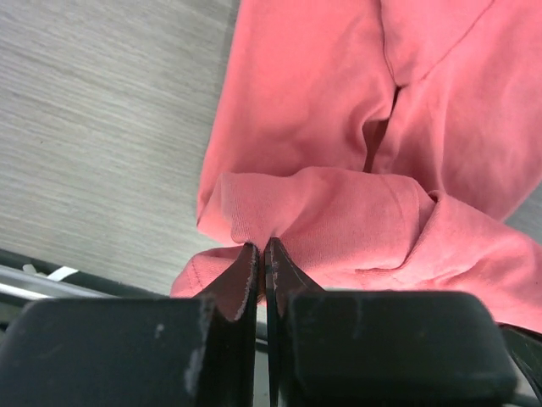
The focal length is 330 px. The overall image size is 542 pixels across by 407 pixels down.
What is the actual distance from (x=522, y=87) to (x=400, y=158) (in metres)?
0.082

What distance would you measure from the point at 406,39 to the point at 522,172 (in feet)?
0.429

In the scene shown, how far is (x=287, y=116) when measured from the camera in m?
0.214

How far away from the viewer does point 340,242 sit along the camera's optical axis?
15.6cm

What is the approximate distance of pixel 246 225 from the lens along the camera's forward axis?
5.81 inches

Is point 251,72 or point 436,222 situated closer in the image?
point 436,222

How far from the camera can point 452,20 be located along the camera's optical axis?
180 mm

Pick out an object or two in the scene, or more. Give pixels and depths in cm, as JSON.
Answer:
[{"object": "cloth", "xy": [339, 153], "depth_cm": 22.1}]

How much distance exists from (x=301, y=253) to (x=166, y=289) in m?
0.183

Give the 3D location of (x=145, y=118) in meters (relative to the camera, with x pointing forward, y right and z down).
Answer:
(0.221, -0.084, -0.058)

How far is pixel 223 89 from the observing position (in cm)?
20.4

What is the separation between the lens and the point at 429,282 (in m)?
0.177

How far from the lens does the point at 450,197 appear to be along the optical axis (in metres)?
0.176

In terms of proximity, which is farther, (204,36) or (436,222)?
(204,36)

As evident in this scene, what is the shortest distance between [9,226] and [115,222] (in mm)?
85

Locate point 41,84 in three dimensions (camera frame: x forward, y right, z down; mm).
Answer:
(210, -147, -77)

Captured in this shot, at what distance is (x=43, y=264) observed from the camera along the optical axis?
0.287m

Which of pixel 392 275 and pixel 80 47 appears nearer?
pixel 392 275
